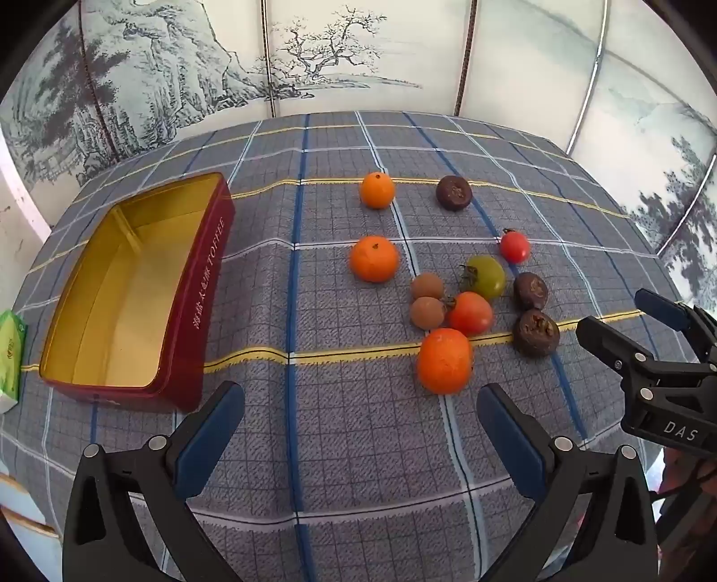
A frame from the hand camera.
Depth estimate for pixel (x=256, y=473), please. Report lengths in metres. Relative to the camera, pixel (x=256, y=473) sits at a depth of 0.126 m.
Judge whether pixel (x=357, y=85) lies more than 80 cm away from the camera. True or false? false
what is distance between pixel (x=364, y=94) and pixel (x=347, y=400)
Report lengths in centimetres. In the real scene, pixel (x=364, y=94) and pixel (x=347, y=400) are separated by 70.4 cm, point to point.
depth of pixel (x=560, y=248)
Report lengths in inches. Pixel (x=560, y=248) has a depth from the camera of 10.4 in.
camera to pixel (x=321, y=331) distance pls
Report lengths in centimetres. The range from the camera to pixel (x=321, y=331) is 19.9 cm.
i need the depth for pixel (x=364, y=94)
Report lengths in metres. Along the camera's viewing axis, pixel (x=364, y=94) is 0.551 m out.
